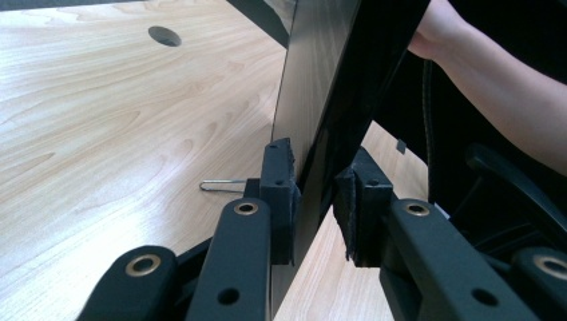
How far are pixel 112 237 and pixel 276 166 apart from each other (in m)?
0.21

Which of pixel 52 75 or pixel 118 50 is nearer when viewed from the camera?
pixel 52 75

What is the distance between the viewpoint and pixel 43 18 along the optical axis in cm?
34.5

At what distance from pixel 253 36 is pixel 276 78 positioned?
0.13 meters

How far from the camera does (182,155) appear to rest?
32.1cm

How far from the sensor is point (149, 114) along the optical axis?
334 millimetres

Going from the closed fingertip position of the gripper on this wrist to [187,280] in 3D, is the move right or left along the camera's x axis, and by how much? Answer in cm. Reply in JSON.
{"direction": "left", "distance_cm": 3.3}

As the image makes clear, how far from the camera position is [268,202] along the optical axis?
0.08 m

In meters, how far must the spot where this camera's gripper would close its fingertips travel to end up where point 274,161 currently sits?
0.02

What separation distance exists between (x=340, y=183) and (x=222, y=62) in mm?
440

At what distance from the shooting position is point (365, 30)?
0.07 meters

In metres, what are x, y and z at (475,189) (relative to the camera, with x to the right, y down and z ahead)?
(0.330, 0.049, 0.496)

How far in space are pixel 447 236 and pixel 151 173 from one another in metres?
0.28

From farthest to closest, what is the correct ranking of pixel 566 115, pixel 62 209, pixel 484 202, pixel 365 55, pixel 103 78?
1. pixel 484 202
2. pixel 566 115
3. pixel 103 78
4. pixel 62 209
5. pixel 365 55

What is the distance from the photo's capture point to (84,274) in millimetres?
212

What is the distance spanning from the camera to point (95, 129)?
0.29 m

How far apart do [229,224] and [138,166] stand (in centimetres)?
25.5

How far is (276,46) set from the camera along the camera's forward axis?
610 millimetres

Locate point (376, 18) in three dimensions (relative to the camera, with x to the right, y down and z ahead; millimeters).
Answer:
(20, -31, 63)

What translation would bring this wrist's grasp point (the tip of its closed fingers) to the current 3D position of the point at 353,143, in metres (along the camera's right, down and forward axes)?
(0.010, -0.007, -0.030)

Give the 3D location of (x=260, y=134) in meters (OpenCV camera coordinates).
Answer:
(-0.033, -0.037, 0.409)

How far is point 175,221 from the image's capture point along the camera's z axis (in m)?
0.27

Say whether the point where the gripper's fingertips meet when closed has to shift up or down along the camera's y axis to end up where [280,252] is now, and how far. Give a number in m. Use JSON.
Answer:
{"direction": "down", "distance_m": 0.025}

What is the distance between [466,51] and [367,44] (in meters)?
0.40

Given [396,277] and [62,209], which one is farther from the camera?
[62,209]

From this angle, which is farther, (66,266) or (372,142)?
(372,142)

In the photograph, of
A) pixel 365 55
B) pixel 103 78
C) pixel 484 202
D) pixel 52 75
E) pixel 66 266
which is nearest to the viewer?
pixel 365 55
